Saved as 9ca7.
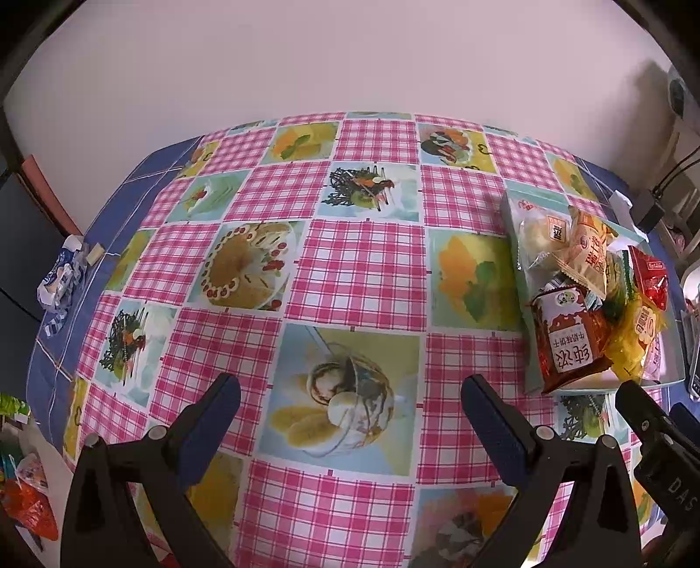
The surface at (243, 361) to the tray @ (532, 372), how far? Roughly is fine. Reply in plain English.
Looks like 24 cm.

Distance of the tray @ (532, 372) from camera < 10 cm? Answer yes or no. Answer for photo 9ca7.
no

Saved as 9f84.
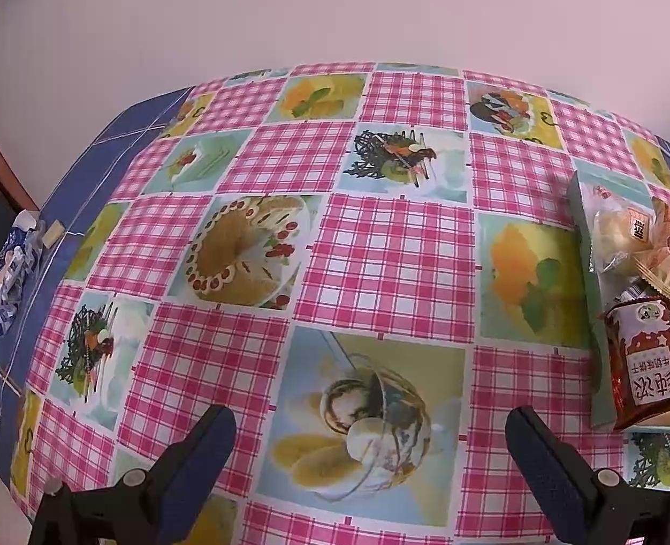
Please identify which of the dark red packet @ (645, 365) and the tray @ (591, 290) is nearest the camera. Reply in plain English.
Looks like the dark red packet.

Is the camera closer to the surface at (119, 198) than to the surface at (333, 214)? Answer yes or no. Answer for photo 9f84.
no

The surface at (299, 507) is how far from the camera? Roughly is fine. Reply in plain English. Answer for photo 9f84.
Estimated at 15 cm.

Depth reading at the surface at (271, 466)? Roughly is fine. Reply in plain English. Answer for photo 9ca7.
Approximately 17 cm.

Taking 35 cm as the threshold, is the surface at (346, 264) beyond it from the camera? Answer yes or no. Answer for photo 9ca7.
no

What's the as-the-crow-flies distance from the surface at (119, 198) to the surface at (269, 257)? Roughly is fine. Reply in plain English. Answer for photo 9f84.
~27 cm

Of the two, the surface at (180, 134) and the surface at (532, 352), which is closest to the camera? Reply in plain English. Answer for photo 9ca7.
I'd say the surface at (532, 352).

